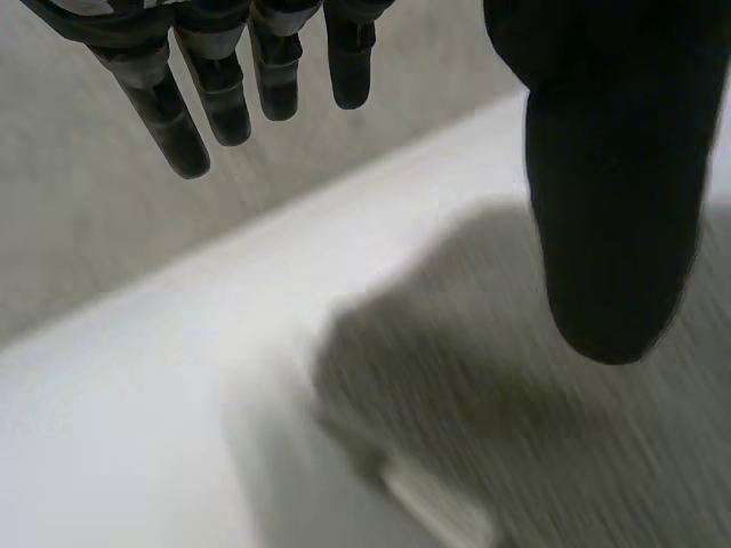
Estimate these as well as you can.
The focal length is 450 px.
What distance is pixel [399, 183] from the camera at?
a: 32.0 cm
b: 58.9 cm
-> b
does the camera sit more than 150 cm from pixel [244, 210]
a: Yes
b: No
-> b
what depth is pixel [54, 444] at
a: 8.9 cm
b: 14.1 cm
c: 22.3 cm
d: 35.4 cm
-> d
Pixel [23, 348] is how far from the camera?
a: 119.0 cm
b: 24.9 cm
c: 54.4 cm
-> c
